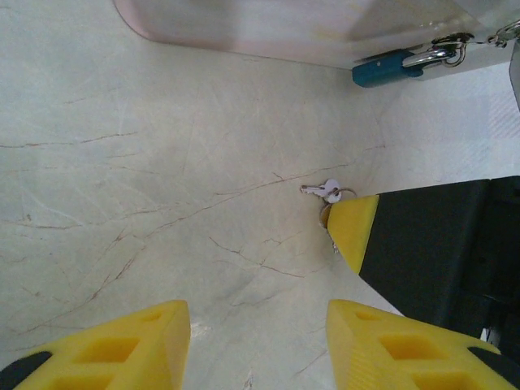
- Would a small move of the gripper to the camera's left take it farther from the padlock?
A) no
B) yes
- B
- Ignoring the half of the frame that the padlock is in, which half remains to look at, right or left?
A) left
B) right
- A
